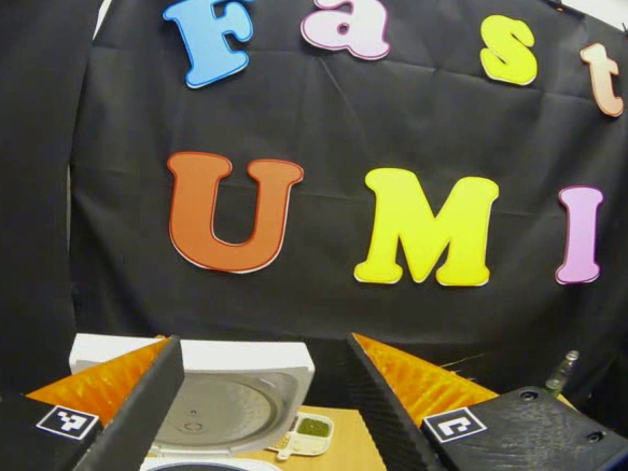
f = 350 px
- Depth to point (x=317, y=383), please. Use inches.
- 30.1 inches
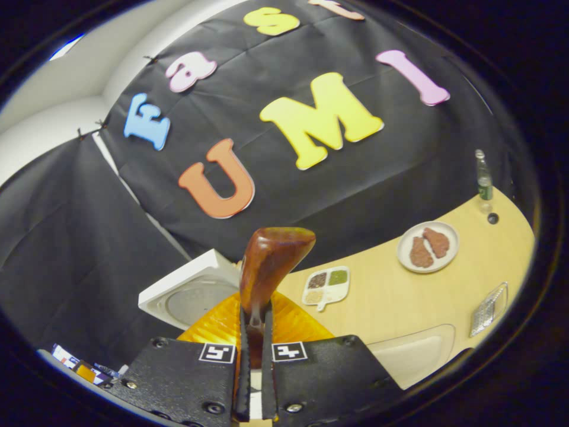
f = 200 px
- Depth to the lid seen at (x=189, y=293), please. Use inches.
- 10.7 inches
